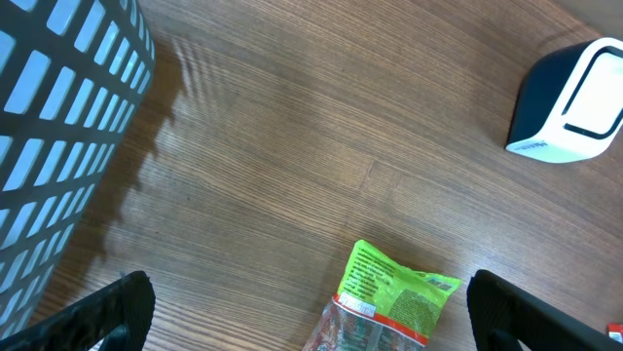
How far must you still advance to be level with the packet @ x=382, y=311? 168 mm
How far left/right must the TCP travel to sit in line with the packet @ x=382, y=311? right by 75 mm
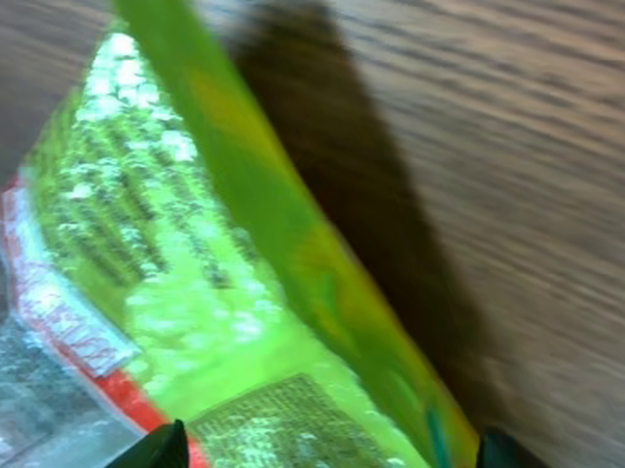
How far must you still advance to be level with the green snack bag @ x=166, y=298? 20 mm
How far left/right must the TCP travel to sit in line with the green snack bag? left by 32 mm
